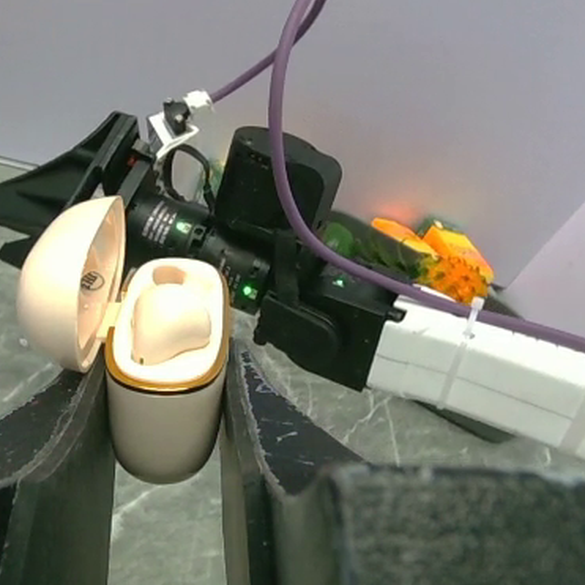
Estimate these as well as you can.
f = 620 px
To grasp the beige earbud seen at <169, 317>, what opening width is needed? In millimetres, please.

Approximately 14 mm

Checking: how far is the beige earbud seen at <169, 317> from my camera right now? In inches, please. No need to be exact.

Approximately 4 in

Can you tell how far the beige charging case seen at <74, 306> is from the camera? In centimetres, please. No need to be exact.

Approximately 10 cm

